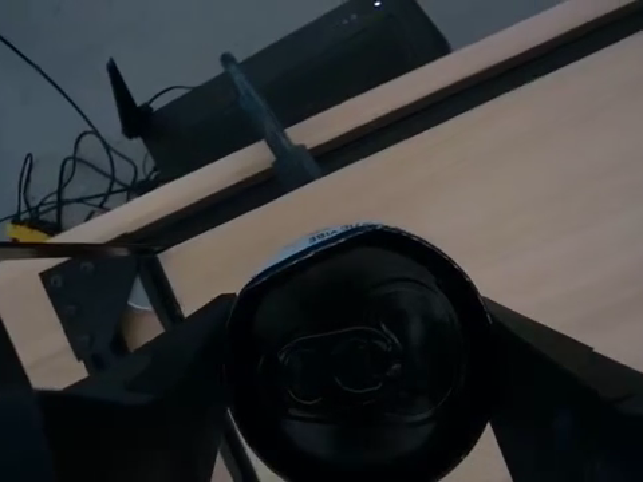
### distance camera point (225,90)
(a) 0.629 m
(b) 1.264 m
(a) 0.629 m

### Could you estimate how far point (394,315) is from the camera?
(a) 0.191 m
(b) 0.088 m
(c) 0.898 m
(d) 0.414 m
(b) 0.088 m

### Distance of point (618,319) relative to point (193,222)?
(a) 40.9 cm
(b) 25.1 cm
(b) 25.1 cm

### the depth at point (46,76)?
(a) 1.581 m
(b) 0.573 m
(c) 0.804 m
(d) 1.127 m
(d) 1.127 m

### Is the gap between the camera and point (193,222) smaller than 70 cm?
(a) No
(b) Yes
(b) Yes

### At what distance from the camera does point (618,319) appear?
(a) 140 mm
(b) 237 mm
(b) 237 mm

